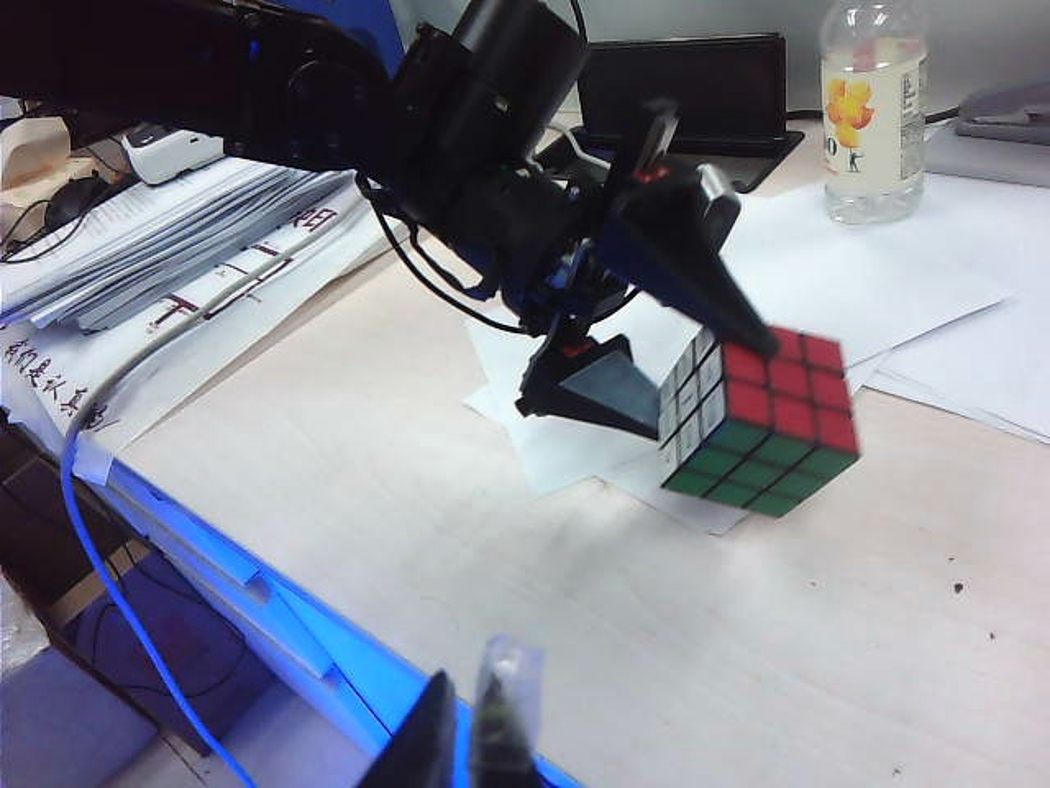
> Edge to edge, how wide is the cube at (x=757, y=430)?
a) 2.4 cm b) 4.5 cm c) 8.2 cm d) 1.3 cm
c) 8.2 cm
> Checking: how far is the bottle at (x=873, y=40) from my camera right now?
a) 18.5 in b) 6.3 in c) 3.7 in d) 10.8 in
a) 18.5 in
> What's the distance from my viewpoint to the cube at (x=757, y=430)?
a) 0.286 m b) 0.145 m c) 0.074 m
a) 0.286 m
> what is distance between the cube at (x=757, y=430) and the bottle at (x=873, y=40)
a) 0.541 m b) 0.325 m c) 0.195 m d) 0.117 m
b) 0.325 m
